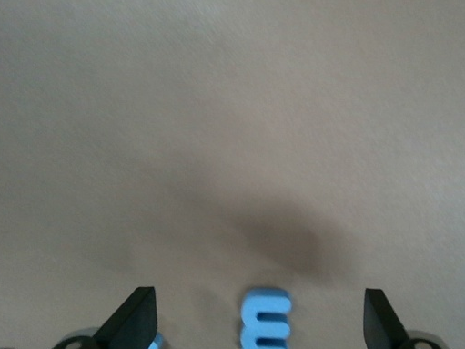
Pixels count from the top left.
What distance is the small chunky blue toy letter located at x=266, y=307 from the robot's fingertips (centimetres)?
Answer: 0.6 cm
